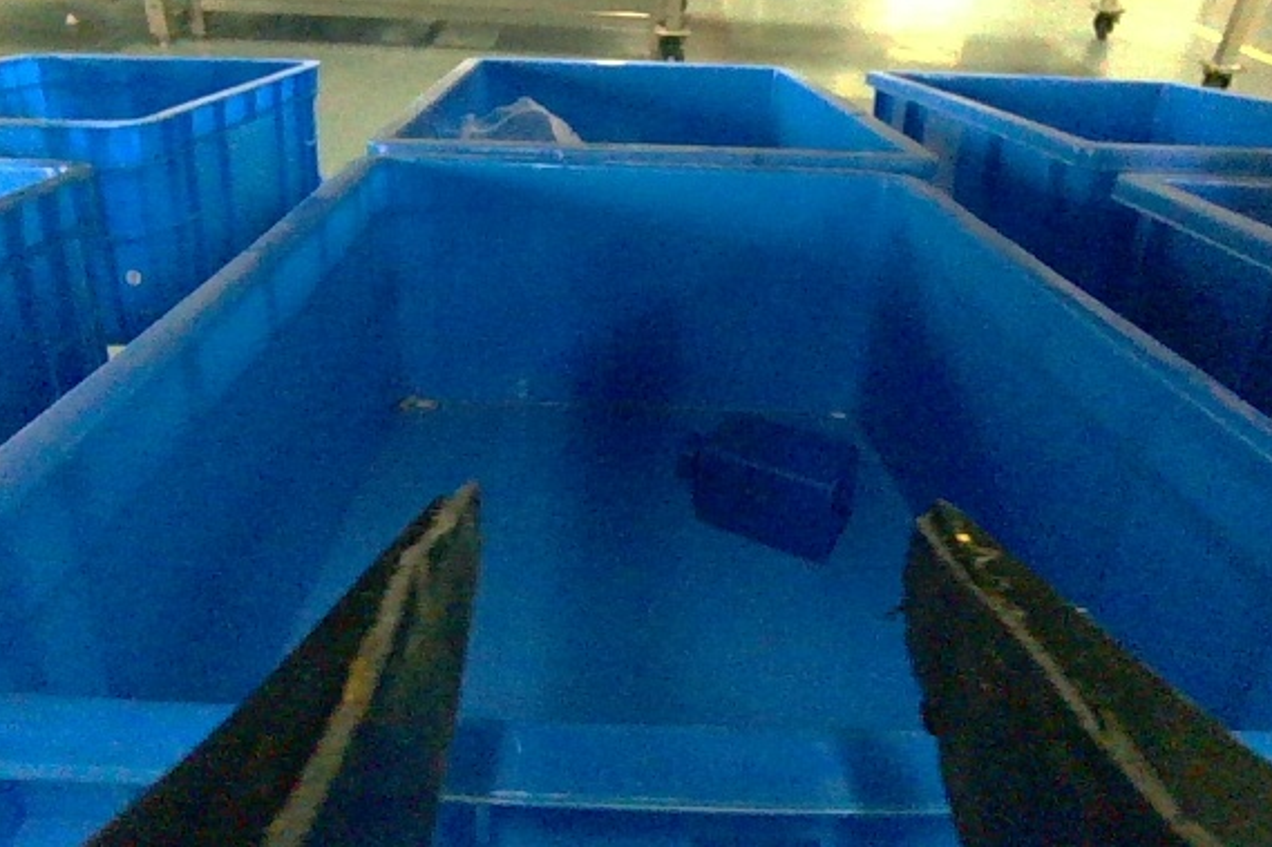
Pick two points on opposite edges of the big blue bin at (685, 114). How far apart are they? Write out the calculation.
Physical size ≈ 34.4 cm
Edge pixels: (416, 103), (878, 123)
Apparent size = √((878 − 416)² + (123 − 103)²) = 462 px
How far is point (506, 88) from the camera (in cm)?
96.8
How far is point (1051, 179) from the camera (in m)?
0.601
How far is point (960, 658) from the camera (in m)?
0.085
